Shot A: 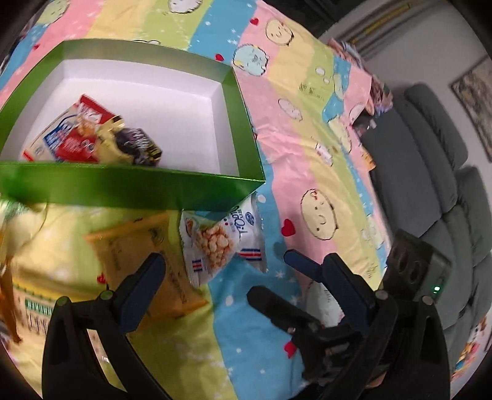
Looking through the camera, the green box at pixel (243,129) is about 18.8 cm away.
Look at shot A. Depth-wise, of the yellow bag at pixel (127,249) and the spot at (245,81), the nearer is the yellow bag at pixel (127,249).
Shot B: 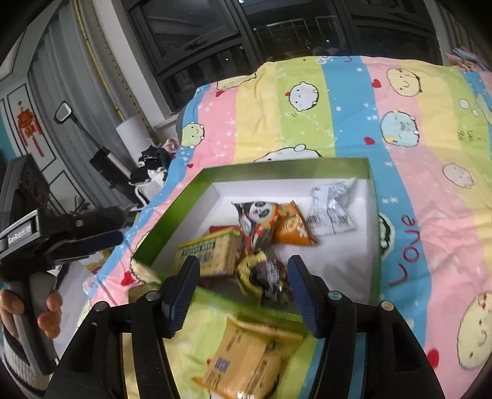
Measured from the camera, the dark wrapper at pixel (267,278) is 15.4 cm away.
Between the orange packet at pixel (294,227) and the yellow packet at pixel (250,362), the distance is 14.7 cm.
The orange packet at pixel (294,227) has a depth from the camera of 20.8 cm.
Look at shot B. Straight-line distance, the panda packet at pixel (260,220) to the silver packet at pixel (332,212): 8.4 cm.
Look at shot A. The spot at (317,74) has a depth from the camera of 47.6 cm.
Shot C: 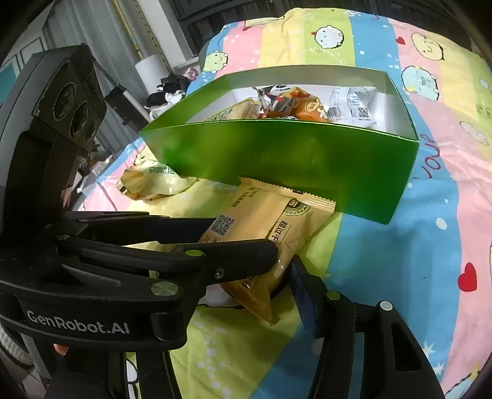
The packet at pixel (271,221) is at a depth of 11.2 cm.
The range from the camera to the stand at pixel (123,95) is 86.7 cm.
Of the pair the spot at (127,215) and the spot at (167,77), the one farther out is the spot at (167,77).
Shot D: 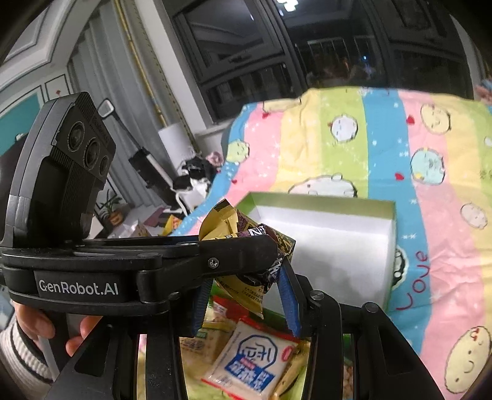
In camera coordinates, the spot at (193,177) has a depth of 63.8 cm.
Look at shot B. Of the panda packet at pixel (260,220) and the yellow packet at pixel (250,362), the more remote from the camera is the panda packet.
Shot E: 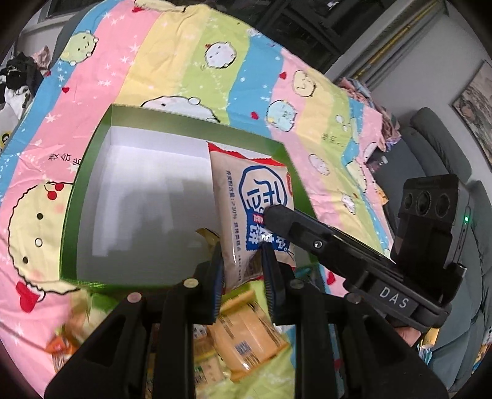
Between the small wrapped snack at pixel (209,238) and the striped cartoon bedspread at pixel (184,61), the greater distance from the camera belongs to the striped cartoon bedspread.
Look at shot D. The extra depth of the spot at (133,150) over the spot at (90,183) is 136.8 cm.
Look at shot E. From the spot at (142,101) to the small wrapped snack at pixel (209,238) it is 29.3 cm.
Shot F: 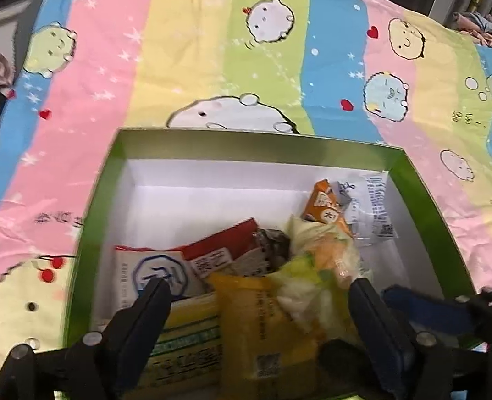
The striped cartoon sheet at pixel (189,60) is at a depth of 34.8 cm.
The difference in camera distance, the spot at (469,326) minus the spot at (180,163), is -14.3 cm.
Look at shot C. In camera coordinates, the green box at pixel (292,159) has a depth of 11.6 cm.
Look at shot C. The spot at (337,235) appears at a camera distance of 12.1 cm.
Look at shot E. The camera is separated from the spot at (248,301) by 18.2 cm.
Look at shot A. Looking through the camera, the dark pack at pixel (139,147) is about 12.5 cm away.
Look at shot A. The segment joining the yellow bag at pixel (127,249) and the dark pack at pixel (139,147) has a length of 7.7 cm.
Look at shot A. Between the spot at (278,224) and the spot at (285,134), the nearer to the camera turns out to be the spot at (278,224).
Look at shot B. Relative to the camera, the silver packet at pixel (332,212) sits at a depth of 20.3 cm.
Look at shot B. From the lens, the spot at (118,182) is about 107.4 cm away.
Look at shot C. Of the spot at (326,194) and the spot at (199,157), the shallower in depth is the spot at (326,194).
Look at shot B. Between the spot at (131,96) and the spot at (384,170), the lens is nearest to the spot at (384,170).
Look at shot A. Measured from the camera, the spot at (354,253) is 32.8 cm away.
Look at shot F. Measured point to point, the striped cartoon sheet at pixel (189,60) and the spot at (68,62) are 17.6 cm apart.
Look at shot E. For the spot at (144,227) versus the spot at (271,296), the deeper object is the spot at (144,227).
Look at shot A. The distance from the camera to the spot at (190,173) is 12.0 cm.
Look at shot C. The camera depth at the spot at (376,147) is 7.5 cm.
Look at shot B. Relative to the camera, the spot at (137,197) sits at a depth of 121.7 cm.
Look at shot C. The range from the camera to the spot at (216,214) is 17.0 cm.
